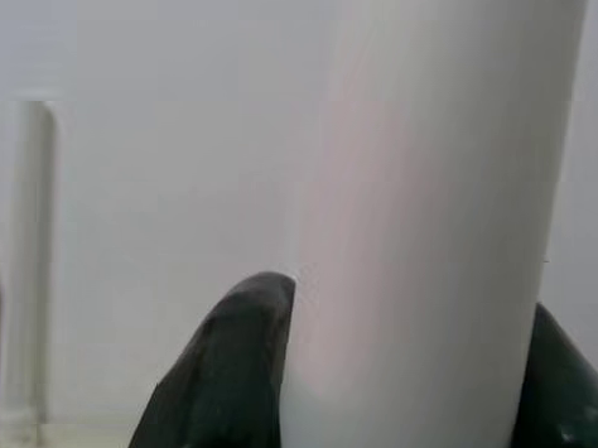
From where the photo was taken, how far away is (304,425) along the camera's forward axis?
0.189ft

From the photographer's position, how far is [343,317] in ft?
0.18

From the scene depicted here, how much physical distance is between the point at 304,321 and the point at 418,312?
1.3 cm

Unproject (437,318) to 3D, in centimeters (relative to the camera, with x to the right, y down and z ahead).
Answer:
(1.5, 1.1, 5.6)

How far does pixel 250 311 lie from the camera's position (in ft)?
0.23

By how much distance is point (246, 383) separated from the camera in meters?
0.06

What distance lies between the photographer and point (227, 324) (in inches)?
2.68

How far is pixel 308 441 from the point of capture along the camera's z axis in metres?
0.06

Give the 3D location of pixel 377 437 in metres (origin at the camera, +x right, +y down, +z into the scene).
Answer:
(0.009, 0.024, 0.056)

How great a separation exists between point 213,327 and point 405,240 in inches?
1.14

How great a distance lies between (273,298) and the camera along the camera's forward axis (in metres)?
0.07

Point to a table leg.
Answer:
[433,192]

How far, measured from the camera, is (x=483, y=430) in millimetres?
58

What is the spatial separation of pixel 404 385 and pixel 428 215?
0.02 meters
